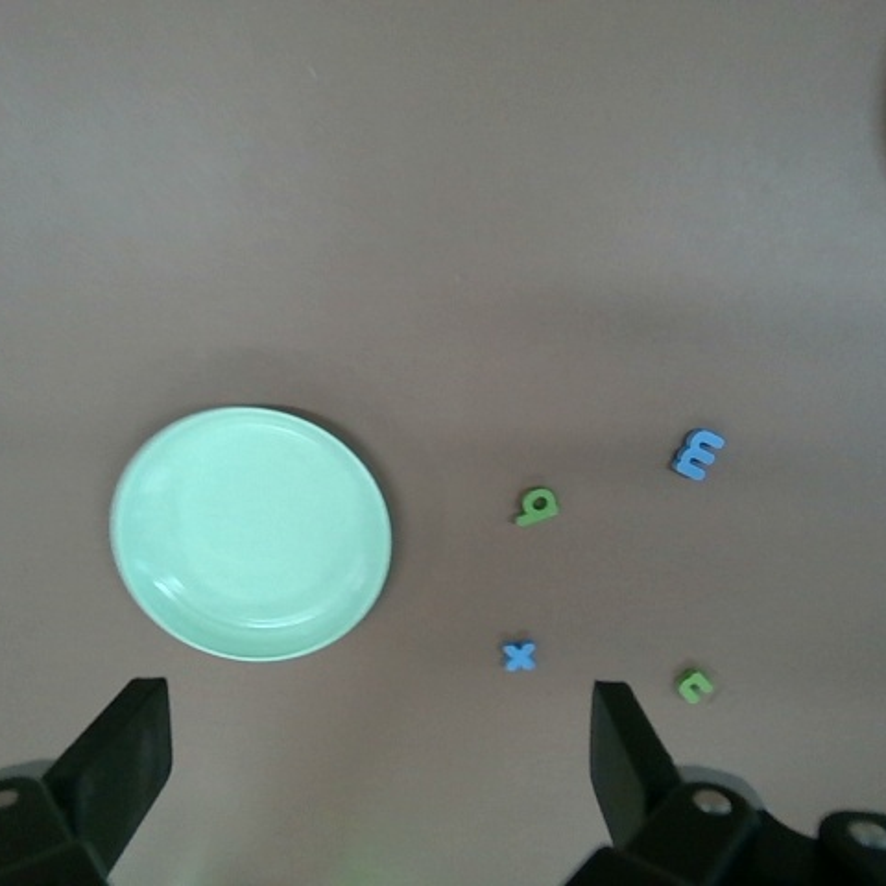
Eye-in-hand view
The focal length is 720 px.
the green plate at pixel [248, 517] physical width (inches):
7.9
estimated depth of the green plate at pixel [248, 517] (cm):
53.8
